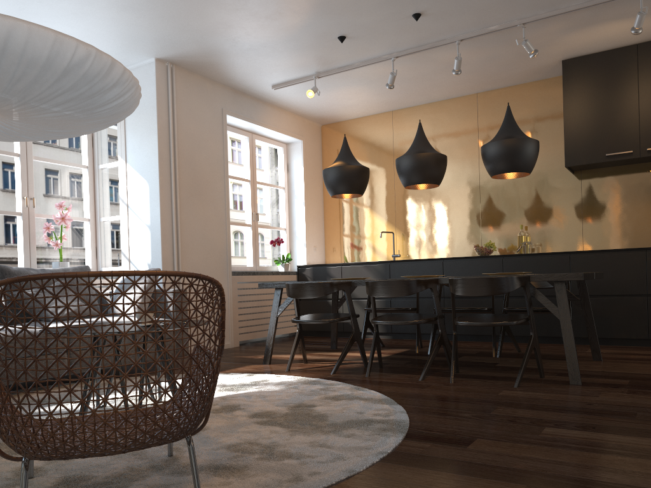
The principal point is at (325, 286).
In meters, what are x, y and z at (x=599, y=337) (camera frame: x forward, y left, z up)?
(5.21, -2.54, -0.47)

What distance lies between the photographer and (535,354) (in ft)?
11.8

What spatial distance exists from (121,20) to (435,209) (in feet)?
12.9

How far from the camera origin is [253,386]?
11.9 ft

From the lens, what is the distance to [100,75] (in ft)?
7.67

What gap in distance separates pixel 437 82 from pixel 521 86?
0.96 meters

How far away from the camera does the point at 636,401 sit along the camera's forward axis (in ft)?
9.59

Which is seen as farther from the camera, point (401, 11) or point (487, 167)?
point (401, 11)

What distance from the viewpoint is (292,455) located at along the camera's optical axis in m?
2.16

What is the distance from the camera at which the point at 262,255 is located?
5240 centimetres

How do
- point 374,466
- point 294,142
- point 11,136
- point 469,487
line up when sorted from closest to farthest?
point 469,487 → point 374,466 → point 11,136 → point 294,142

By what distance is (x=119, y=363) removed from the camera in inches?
110

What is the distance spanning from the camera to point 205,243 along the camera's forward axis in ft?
18.7

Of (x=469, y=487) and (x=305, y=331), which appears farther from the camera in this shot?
(x=305, y=331)

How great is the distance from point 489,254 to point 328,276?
1.90 meters

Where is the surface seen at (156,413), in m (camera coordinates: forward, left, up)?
(1.60, 0.48, -0.36)

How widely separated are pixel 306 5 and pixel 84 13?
67.2 inches

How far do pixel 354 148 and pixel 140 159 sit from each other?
2.98 m

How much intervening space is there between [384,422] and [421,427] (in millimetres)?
179

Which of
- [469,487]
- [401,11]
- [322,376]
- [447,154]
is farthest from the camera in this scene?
[447,154]

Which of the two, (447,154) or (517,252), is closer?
(517,252)

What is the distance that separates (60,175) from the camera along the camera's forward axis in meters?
49.8

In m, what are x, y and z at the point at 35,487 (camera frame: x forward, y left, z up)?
(1.89, 0.97, -0.68)
